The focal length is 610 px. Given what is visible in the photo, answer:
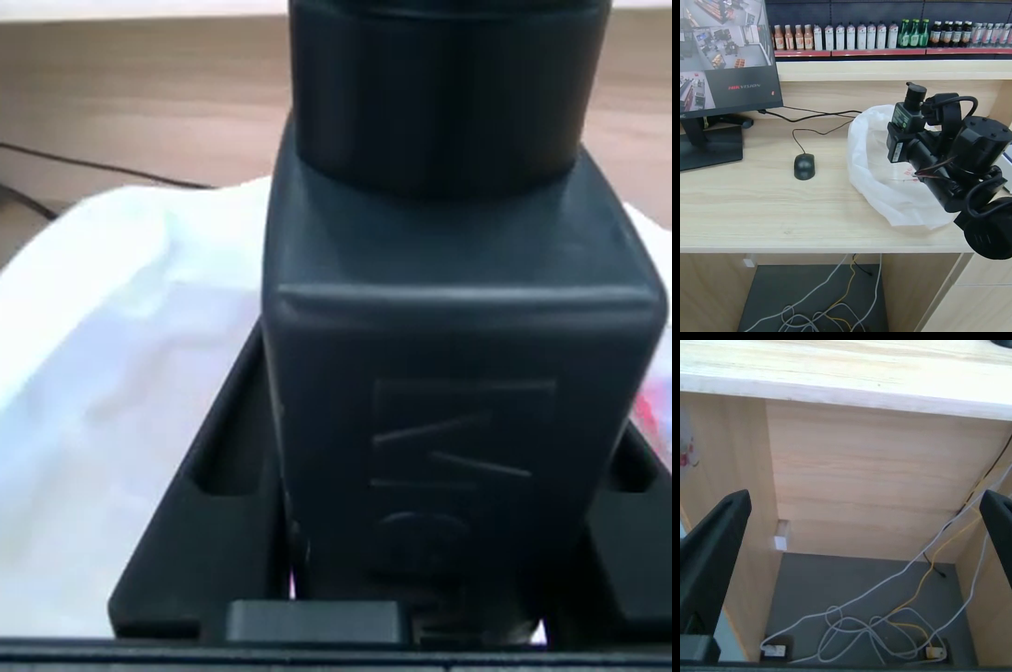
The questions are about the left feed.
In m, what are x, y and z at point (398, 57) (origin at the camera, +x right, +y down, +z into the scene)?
(0.005, -0.024, 0.052)

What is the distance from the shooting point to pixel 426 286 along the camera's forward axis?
5.2cm

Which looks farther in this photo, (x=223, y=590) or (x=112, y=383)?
(x=112, y=383)

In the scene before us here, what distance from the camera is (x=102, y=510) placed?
0.184 meters

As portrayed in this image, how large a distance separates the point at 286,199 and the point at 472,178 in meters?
0.019

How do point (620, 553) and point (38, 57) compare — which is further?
point (38, 57)

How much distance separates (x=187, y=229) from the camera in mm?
157

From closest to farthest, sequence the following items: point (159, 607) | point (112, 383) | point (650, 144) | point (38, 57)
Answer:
point (159, 607), point (112, 383), point (650, 144), point (38, 57)

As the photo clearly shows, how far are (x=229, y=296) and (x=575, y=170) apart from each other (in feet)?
0.421

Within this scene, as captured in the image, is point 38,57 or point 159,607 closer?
point 159,607

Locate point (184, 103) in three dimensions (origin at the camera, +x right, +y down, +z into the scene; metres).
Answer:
(-0.107, -0.164, 0.435)

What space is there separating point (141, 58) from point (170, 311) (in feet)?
1.062

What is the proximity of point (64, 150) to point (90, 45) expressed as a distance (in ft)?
0.304

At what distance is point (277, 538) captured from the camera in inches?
2.98

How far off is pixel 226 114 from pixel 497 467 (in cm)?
41.7

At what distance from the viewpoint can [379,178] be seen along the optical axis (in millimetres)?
60

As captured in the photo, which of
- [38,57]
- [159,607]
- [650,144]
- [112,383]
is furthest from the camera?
[38,57]

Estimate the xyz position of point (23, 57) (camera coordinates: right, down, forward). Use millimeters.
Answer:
(-223, -199, 441)

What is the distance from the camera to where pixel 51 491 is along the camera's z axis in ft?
0.542

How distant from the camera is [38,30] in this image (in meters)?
0.429

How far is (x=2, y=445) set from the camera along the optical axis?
0.449 ft

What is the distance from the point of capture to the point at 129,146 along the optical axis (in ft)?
1.537

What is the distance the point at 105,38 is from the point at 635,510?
0.451 metres
